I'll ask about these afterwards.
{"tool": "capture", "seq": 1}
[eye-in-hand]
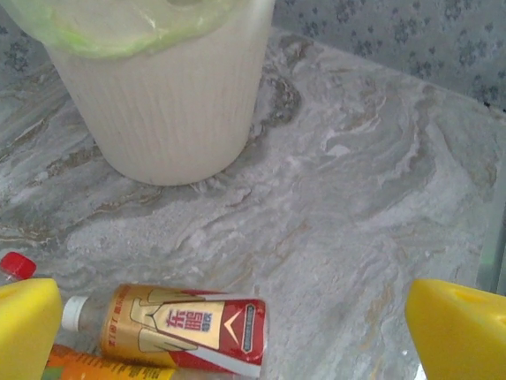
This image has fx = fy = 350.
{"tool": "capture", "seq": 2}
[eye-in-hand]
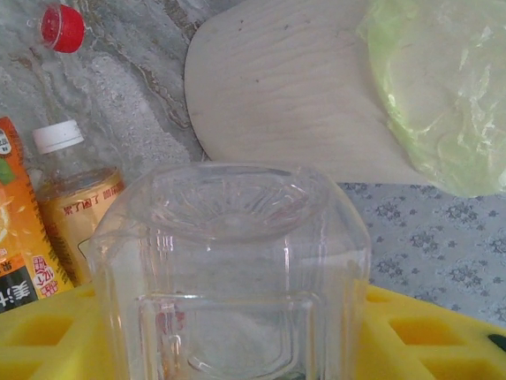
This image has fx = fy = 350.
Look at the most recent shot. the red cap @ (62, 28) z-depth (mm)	237
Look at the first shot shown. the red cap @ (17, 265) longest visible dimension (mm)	34
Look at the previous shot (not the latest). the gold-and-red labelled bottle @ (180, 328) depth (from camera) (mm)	284
